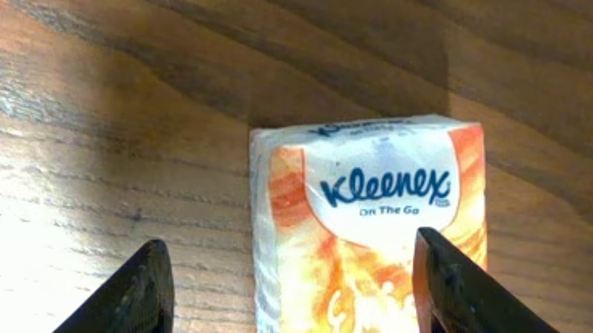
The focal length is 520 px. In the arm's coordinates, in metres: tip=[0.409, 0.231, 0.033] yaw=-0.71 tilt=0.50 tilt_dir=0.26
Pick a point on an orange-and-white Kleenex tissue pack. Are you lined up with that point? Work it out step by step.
Orange-and-white Kleenex tissue pack: at (360, 180)
Going straight down, the gripper lands at: (247, 241)
Gap right in the picture ~ 0.023 m
Gap up in the picture ~ 0.015 m
Picture right, in the arm's axes = (cos(yaw), sin(yaw)) = (cos(-0.71), sin(-0.71)) = (0.758, -0.652)
Picture up, in the arm's axes = (-sin(yaw), cos(yaw)) = (0.652, 0.758)
Move = gap right * picture right + gap up * picture up = 0.023 * (0.758, -0.652) + 0.015 * (0.652, 0.758) = (0.027, -0.004) m
New position = tip + move = (0.409, 0.231) + (0.027, -0.004) = (0.436, 0.227) m
Distance to move = sqrt(0.027**2 + (-0.004)**2) = 0.027 m
Lined up (within 0.02 m)? 0.027 >= 0.02, so no
